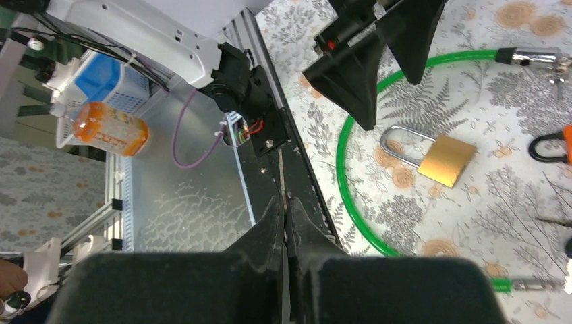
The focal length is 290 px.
**Question:** Is this statement false or true: the small brass lock at (449, 153) is not to the left of the orange bottle at (110, 131)?
**Answer:** True

**Question:** Which way would you flick the small brass lock at (449, 153), right or left from the camera's view, to widen its gap to the orange bottle at (110, 131)?
**Answer:** Right

**Question:** If the rule is 'grab the small brass lock at (449, 153) unless it is farther from the camera than the orange bottle at (110, 131)', should the small brass lock at (449, 153) be grabbed?
**Answer:** Yes

